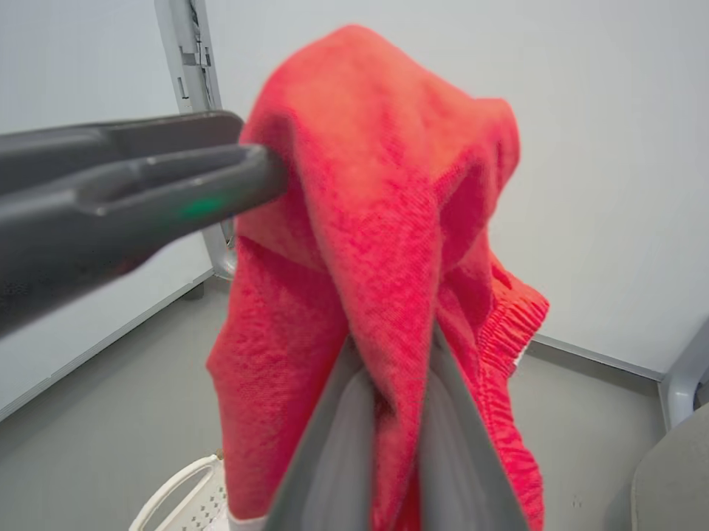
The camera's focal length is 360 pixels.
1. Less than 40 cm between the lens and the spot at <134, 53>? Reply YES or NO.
NO
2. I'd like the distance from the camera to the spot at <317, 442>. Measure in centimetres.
Approx. 6.1 cm
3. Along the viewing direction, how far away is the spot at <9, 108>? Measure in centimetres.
Approx. 44.6 cm
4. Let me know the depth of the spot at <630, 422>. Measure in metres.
Approx. 0.588 m
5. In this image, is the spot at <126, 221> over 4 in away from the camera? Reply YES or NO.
NO
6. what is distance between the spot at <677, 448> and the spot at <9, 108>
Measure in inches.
Approx. 33.7 in
